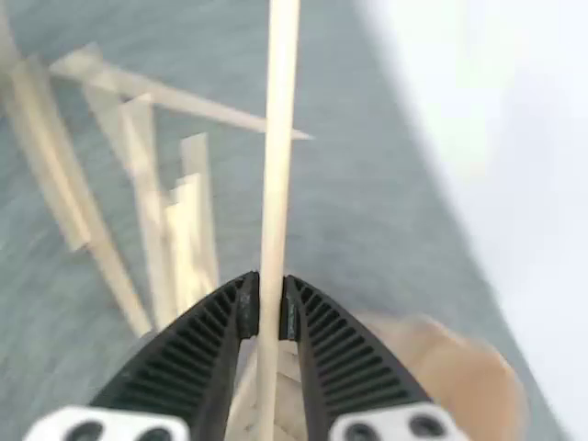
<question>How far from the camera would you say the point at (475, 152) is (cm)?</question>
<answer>41.2 cm</answer>
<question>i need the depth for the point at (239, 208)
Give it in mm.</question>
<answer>350 mm</answer>
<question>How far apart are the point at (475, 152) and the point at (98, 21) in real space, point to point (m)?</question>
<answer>0.345 m</answer>
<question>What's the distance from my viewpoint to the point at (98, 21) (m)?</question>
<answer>0.299 m</answer>
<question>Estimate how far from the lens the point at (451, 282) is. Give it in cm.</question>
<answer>48.0 cm</answer>
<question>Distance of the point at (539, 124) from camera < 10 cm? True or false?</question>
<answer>false</answer>
